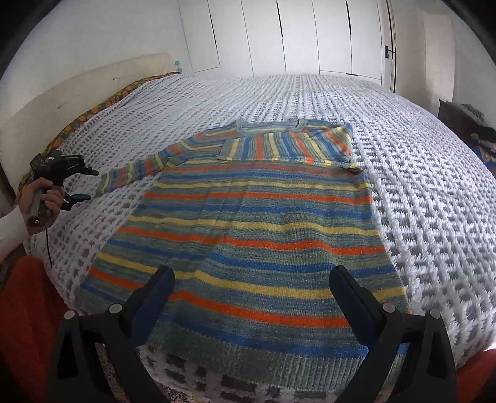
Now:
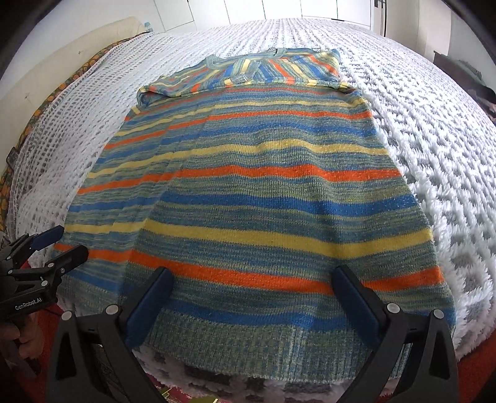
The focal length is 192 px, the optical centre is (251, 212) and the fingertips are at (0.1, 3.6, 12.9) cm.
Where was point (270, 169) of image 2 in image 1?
[292, 245]
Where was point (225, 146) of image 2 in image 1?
[259, 224]
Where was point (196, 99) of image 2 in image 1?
[230, 167]
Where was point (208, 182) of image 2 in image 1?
[246, 251]
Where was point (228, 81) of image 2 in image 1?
[258, 154]
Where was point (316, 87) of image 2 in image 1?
[330, 167]
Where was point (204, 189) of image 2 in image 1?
[243, 256]
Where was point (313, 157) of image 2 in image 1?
[323, 237]
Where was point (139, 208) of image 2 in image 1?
[188, 261]
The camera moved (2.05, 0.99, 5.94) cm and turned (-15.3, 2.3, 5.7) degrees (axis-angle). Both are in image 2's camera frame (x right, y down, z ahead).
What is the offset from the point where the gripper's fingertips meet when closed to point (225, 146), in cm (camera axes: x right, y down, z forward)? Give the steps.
Same point in image 1: (259, 224)
Lens distortion: too large to triangulate
Depth by eye ≈ 15.9 cm
Right of the camera ≈ -2.3 cm
Down from the camera ≈ -5.7 cm
Offset = (right, down, depth) - fingertips = (-2.3, -5.7, 15.9) - (0.1, 3.6, 12.9) = (-2.4, -9.3, 3.0) cm
Is that point where the fingertips would close? no
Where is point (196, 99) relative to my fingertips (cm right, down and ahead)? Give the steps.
Same point in image 1: (230, 167)
Lens distortion: too large to triangulate
Depth by eye ≈ 23.8 cm
Right of the camera ≈ -8.1 cm
Down from the camera ≈ -16.7 cm
Offset = (right, down, depth) - fingertips = (-8.1, -16.7, 23.8) - (0.1, 3.6, 12.9) = (-8.2, -20.3, 10.9) cm
Is that point where the fingertips would close? no
